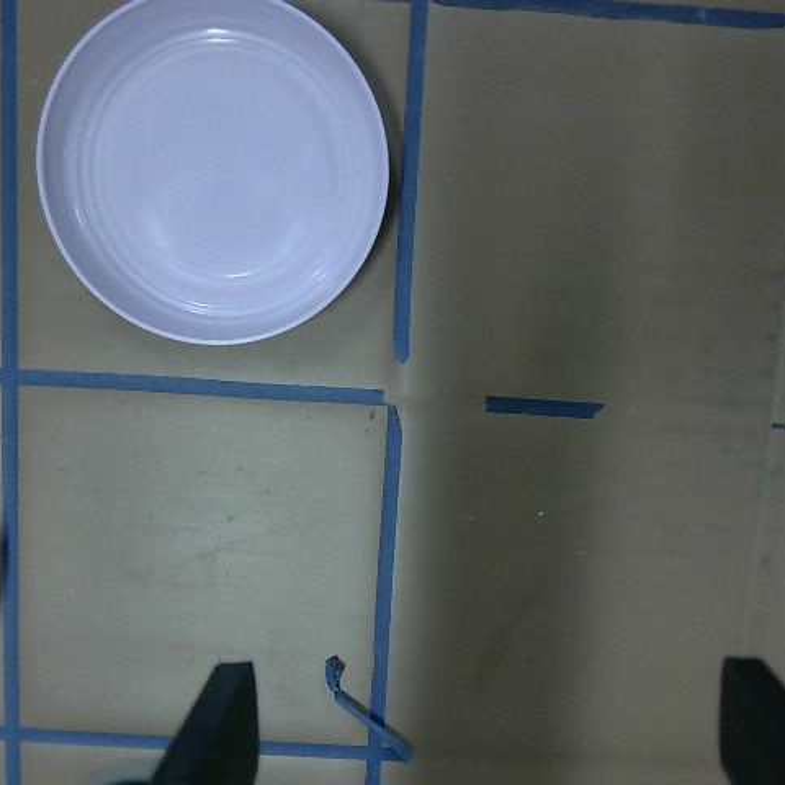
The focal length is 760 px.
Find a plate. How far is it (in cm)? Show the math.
Position in the image: (213, 170)
Edges: (38, 172), (388, 172)
Size in the image = 388 − 38 = 350 px
True size ≈ 20.0 cm
Depth = focal length × true size / size in the image = 760 × 20.0 / 350 = 43.4 cm
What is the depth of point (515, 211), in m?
0.461
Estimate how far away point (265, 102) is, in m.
0.446
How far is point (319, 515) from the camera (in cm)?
48.4
